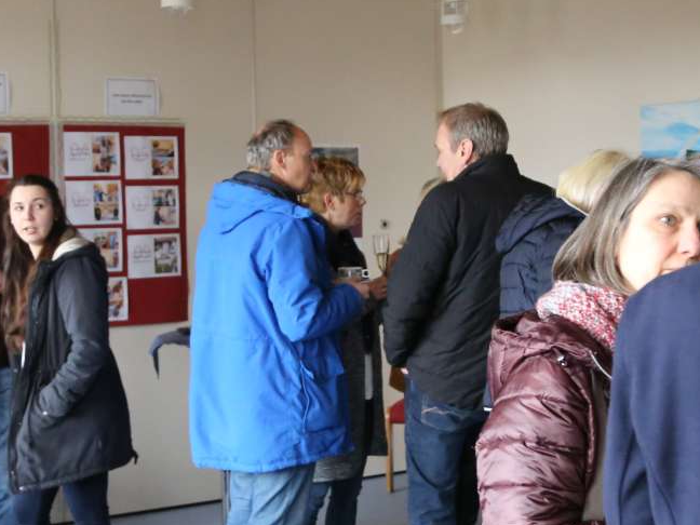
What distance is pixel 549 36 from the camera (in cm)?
761

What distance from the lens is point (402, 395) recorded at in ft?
26.8

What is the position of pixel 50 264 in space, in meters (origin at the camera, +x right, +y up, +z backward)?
(-1.03, 0.00, -4.58)

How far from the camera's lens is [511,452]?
1.97 metres

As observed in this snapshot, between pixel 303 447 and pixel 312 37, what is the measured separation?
3.82 m

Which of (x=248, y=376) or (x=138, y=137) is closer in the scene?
(x=248, y=376)

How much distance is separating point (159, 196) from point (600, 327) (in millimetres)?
5349

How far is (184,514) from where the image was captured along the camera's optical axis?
7156 mm

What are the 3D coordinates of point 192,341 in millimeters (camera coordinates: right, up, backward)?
(-543, -273, -4631)

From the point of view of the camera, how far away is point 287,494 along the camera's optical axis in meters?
4.46

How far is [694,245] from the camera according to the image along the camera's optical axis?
2152 mm

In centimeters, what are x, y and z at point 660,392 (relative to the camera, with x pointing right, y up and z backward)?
(36, -15, -156)

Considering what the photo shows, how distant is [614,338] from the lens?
2.03 m

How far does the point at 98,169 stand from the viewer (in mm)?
6990

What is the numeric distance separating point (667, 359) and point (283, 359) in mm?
2945

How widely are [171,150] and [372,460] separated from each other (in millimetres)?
2263

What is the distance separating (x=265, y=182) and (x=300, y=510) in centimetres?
111

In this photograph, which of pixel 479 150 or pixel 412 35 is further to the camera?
pixel 412 35

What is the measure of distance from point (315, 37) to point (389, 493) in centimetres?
264

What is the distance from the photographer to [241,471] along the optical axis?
176 inches

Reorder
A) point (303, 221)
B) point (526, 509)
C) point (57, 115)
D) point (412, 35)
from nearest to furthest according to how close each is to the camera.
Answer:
1. point (526, 509)
2. point (303, 221)
3. point (57, 115)
4. point (412, 35)

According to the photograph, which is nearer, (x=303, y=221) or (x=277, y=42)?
(x=303, y=221)

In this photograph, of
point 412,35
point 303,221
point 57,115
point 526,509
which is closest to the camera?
point 526,509
